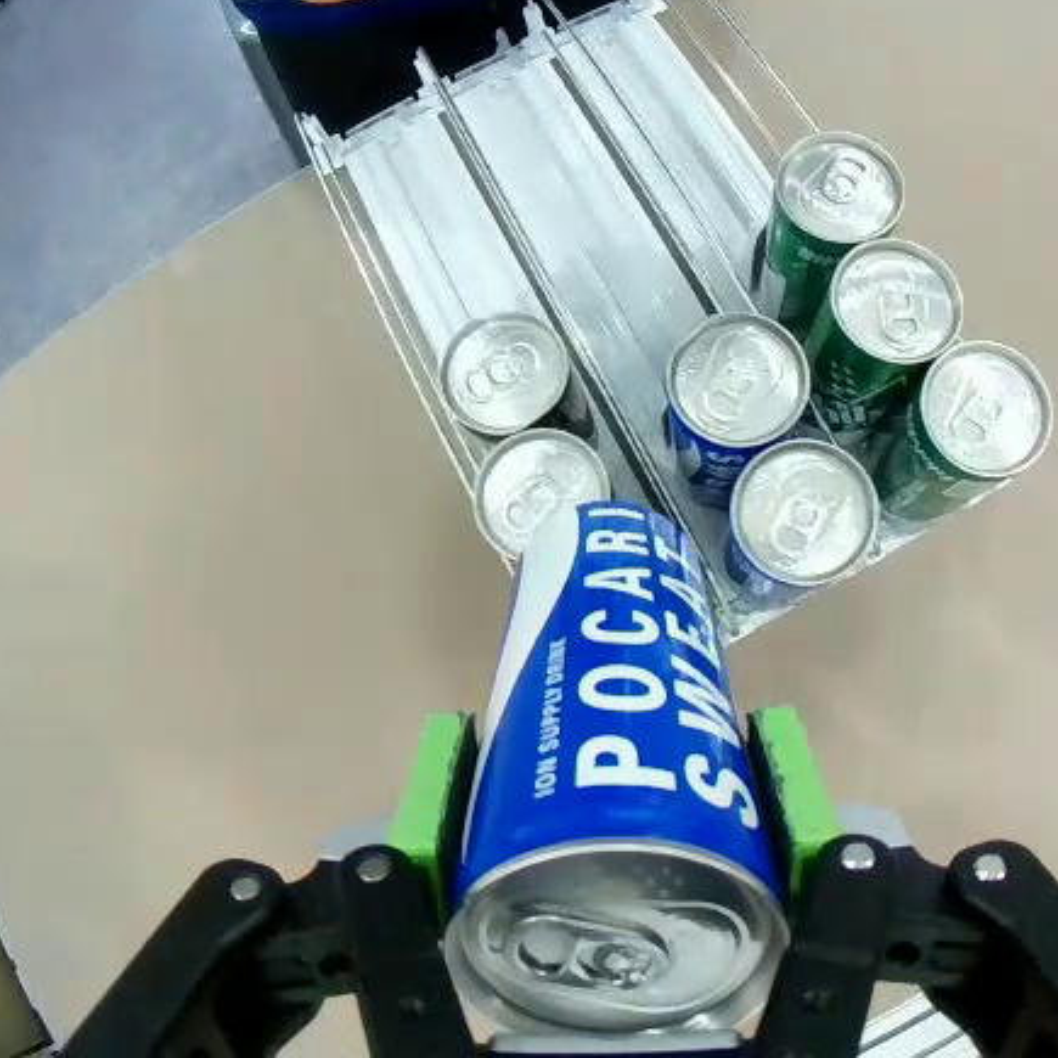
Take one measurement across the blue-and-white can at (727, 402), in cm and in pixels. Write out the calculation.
Physical span ~ 4.8 cm
Edge pixels: (674, 356), (772, 442)
Span in the image = sqrt((772 - 674)**2 + (442 - 356)**2) = 130 px
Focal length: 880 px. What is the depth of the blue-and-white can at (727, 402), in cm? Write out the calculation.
Depth = focal length * physical span / span in the image = 880 * 4.8 / 130 = 32.5 cm
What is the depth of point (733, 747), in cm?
13.2
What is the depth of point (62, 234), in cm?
153.5
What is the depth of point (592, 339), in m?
0.47
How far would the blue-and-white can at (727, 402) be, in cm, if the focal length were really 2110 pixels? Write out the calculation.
Depth = focal length * physical span / span in the image = 2110 * 4.8 / 130 = 77.9 cm
